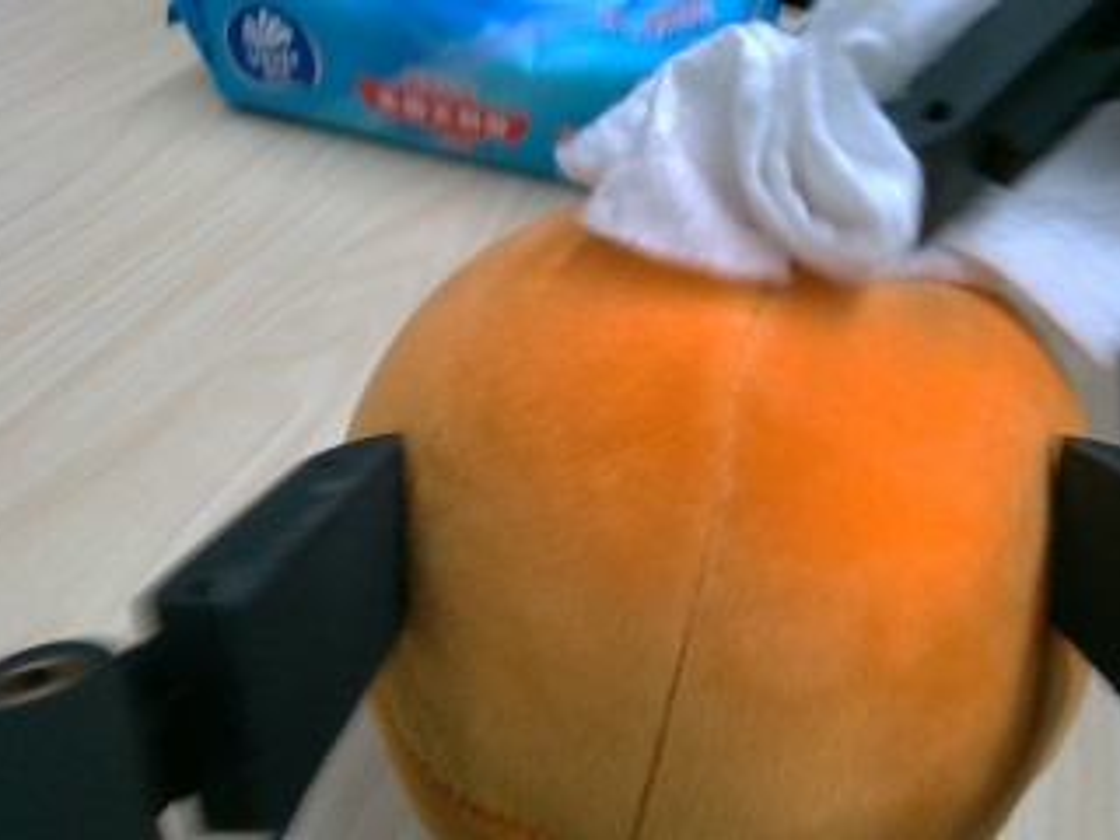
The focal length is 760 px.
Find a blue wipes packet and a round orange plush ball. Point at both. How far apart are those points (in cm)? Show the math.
Blue wipes packet: at (460, 78), depth ≈ 24.9 cm
Round orange plush ball: at (733, 649), depth ≈ 7.3 cm
Gap across the image ≈ 15.2 cm
Depth gap = 24.9 − 7.3 = 17.6 cm
Straight-line distance = √(gap across the image² + depth gap²) = √(15.2² + 17.6²) = 23.3 cm
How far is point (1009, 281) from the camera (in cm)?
10.7
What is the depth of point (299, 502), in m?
0.073
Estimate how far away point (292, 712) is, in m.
0.064
